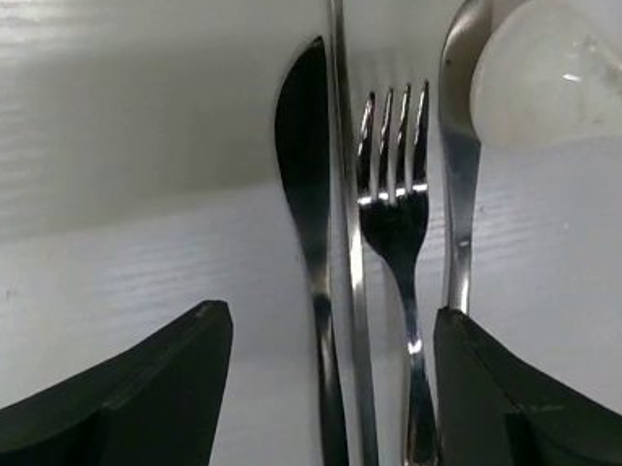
**Question:** If the loose soup spoon at (580, 96) stays put, which way does the fork at (395, 202) go to reach it, right or left?
A: right B: left
**Answer:** A

**Question:** In image coordinates, must the slim rod at (354, 275) move up or down to reach the dark knife at (302, 185)?
A: down B: up
**Answer:** B

**Question:** Given the dark knife at (302, 185), is the loose soup spoon at (580, 96) left or right of it in the image?
A: left B: right
**Answer:** B

**Question:** What camera-frame translation would place the fork at (395, 202) exactly where the slim rod at (354, 275) is (left/right, up/down, forward/back)?
A: left: 0.5 inches / down: 0.9 inches / forward: 0.3 inches B: left: 0.5 inches / up: 0.9 inches / forward: 0.3 inches
**Answer:** A

**Question:** With respect to the image's vertical axis, is the loose soup spoon at (580, 96) displaced down or up from the slim rod at (354, 275)?
A: down B: up
**Answer:** B

